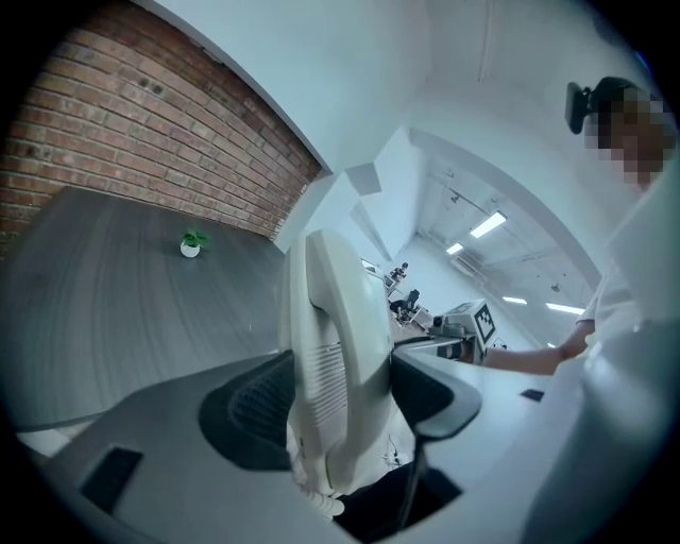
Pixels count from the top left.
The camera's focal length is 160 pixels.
Of the surface at (x=387, y=258) and the surface at (x=261, y=260), the more distant from the viewpoint is the surface at (x=387, y=258).
The range from the camera to the surface at (x=310, y=284) is 0.109m.
From the viewpoint of this photo, the surface at (x=306, y=332) is 0.104m away.
